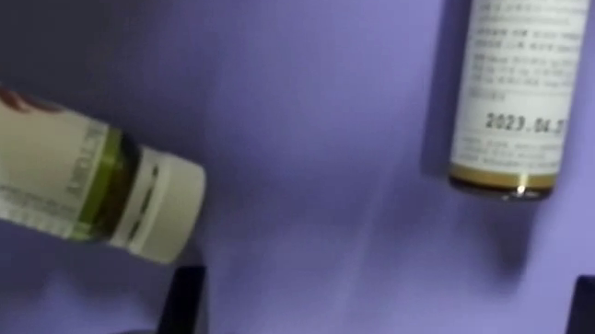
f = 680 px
### Length of the straight line joining the spot at pixel (151, 155) and the gold-banded bottle at pixel (529, 51)?
[a] 57mm
[b] 82mm
b

### In terms of depth, which comes first from the camera: the spot at pixel (459, 313) or the spot at pixel (212, 67)?
[a] the spot at pixel (459, 313)
[b] the spot at pixel (212, 67)
b

### how much deeper in the frame is the spot at pixel (370, 241) than the gold-banded bottle at pixel (529, 51)
[a] 11mm
[b] 22mm
b

### Please verify whether the lens is less than 270mm from the spot at pixel (309, 160).
[a] No
[b] Yes
b

